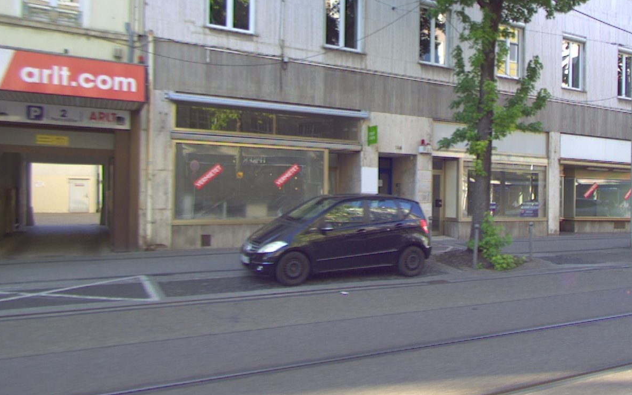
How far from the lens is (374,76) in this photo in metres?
15.8

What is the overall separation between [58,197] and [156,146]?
24.0 meters

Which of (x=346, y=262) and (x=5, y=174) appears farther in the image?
(x=5, y=174)

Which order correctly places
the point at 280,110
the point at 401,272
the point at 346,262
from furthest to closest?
1. the point at 280,110
2. the point at 346,262
3. the point at 401,272

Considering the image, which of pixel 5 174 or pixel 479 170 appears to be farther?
pixel 5 174

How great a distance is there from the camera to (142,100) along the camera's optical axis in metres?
13.3

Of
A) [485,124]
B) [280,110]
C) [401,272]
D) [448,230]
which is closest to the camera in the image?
[401,272]

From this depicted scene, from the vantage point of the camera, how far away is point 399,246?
1055cm

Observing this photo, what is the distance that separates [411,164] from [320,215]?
7.50m

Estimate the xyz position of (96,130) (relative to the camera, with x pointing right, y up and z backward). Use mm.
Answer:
(-5119, 1524, -13258)

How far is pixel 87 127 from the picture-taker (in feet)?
43.2

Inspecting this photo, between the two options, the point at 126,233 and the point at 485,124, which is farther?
the point at 126,233

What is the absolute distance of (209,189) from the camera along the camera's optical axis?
47.6 ft

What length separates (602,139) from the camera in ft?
64.9

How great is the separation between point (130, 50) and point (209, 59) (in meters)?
2.69

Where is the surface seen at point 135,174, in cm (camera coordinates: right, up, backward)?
(-426, 53, -1333)

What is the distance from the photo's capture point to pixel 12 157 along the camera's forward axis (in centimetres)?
1940

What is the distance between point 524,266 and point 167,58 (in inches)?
382

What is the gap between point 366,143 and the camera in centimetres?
1568

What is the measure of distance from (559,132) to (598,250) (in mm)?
7126

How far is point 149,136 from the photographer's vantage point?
13.4 metres

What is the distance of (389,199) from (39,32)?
8538 mm

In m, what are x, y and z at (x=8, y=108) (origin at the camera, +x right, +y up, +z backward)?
(-6.59, 1.87, -12.45)
